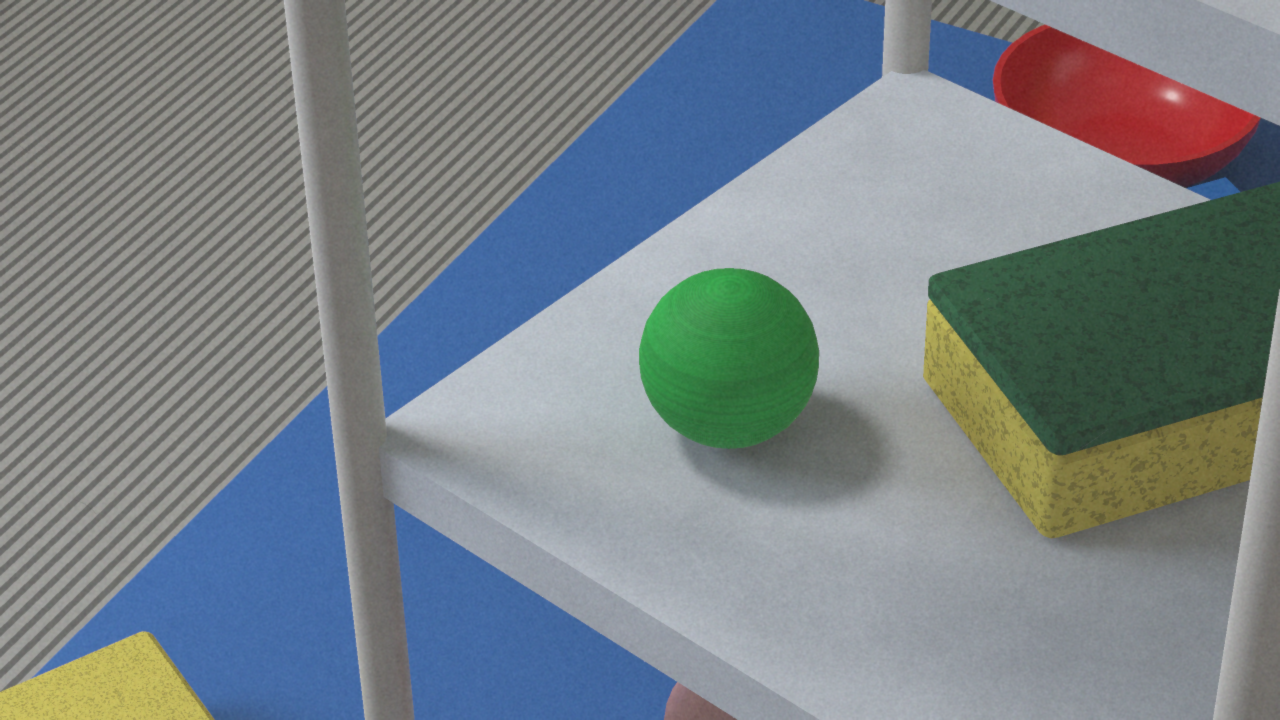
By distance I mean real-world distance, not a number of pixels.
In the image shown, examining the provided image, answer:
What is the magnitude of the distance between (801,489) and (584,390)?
64 mm

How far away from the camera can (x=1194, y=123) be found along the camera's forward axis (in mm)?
1179

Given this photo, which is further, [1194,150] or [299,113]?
[1194,150]

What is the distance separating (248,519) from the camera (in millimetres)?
1015

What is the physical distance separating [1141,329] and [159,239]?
1653mm

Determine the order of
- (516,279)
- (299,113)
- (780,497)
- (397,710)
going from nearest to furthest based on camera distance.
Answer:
(299,113), (780,497), (397,710), (516,279)

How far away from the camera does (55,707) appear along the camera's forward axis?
0.896 metres

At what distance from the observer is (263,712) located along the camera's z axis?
94.3cm

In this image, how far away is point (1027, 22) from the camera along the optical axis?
246.8 centimetres

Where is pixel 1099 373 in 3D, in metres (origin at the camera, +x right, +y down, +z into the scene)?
(0.105, 0.003, 0.663)

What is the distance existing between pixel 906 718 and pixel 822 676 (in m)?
0.022

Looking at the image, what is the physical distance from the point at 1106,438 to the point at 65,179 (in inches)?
69.50

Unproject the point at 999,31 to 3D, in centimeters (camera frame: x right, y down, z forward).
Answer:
(30.5, -27.9, 245.8)

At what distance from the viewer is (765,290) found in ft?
2.215

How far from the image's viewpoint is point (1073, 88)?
1.195 metres

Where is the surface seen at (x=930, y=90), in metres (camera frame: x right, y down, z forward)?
(0.081, -0.075, 0.810)

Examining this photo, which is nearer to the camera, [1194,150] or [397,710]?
[397,710]

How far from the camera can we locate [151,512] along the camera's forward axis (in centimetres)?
200.8

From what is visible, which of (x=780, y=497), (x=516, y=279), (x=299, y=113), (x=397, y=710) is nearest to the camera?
(x=299, y=113)

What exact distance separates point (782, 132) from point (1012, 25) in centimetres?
131.3

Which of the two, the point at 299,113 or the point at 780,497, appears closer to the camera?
the point at 299,113

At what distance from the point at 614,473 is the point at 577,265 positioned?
1.447ft

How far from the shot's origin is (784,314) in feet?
2.208
